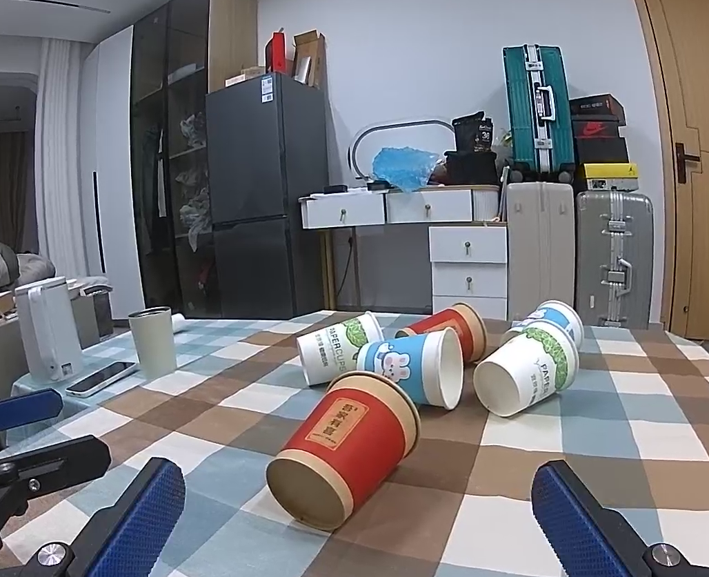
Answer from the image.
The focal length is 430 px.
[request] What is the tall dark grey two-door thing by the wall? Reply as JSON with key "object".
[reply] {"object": "refrigerator"}
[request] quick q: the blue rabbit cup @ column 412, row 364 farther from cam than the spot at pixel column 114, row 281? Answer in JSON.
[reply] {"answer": false}
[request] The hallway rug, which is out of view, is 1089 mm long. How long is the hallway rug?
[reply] 1089 mm
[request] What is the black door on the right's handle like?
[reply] The door is brown wood; its handle is dark.
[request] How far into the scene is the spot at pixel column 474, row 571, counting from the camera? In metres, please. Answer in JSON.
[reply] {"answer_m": 0.17}
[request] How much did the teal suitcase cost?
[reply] The photo can't tell me what the teal suitcase cost.
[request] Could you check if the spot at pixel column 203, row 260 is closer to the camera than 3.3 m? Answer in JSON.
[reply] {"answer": true}
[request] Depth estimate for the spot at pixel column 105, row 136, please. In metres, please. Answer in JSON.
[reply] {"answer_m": 2.67}
